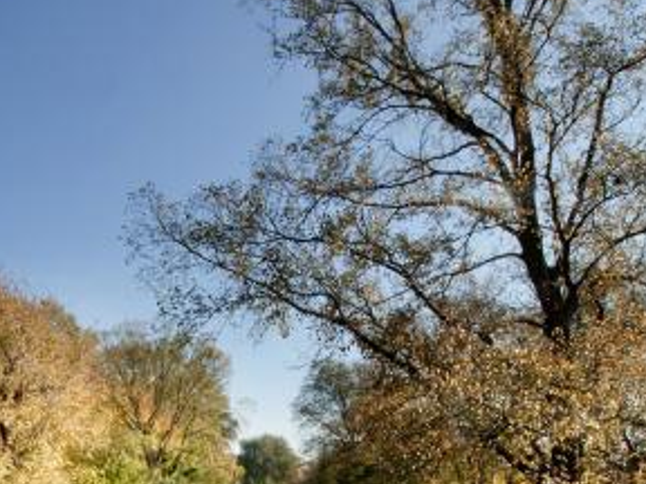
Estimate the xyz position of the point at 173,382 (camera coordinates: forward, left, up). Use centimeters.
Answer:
(4237, 873, -823)

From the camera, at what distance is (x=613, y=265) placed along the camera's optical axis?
1392 centimetres

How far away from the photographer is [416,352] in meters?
12.4

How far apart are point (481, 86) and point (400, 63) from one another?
1374mm

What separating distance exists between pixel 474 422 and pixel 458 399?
420 mm

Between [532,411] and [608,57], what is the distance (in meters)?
5.91

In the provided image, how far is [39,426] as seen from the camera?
25.7 meters

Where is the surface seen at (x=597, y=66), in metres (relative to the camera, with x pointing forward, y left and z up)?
(13.62, -4.06, 2.61)

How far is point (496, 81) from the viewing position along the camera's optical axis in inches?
541

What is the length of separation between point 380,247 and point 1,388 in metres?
19.6

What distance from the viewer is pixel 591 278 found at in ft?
44.7

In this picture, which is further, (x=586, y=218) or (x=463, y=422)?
(x=586, y=218)

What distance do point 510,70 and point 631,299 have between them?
13.8 feet

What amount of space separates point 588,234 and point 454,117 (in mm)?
2963

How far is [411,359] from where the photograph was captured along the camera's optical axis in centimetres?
1245

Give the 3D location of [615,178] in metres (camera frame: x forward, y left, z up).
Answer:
(13.33, -4.34, 0.85)

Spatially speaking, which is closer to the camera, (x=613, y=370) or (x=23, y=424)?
(x=613, y=370)

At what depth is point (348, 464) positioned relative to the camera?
1331 inches

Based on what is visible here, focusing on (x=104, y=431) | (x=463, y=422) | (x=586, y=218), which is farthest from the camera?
(x=104, y=431)

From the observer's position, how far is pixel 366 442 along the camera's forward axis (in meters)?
13.2

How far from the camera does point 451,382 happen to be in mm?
11094

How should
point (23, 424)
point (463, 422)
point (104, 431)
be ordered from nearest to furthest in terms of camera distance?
point (463, 422), point (23, 424), point (104, 431)

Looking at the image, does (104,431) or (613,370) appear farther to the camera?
(104,431)
